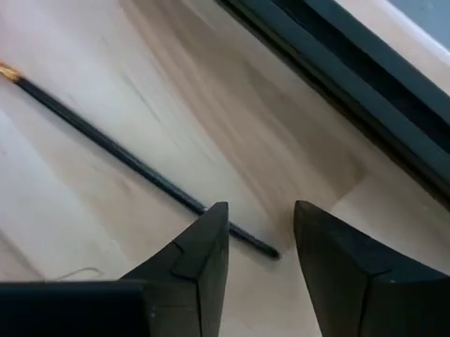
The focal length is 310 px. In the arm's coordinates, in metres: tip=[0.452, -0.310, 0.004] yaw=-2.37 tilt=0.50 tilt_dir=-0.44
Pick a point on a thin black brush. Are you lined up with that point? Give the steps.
Thin black brush: pixel (110, 144)
Spot straight below the gripper: (269, 219)
Error right in the picture ~ -0.063 m
Error up in the picture ~ 0.030 m
Picture right, in the arm's axes = (cos(yaw), sin(yaw)) = (cos(-2.37), sin(-2.37)) = (-0.717, -0.697)
Picture up, in the arm's axes = (-sin(yaw), cos(yaw)) = (0.697, -0.717)
Move = error right * picture right + error up * picture up = -0.063 * (-0.717, -0.697) + 0.030 * (0.697, -0.717) = (0.066, 0.022) m
Goal = tip + move = (0.452, -0.310) + (0.066, 0.022) = (0.518, -0.288) m
Distance to move = sqrt(0.066**2 + 0.022**2) = 0.070 m
Lined up (within 0.02 m)? 0.070 >= 0.02, so no
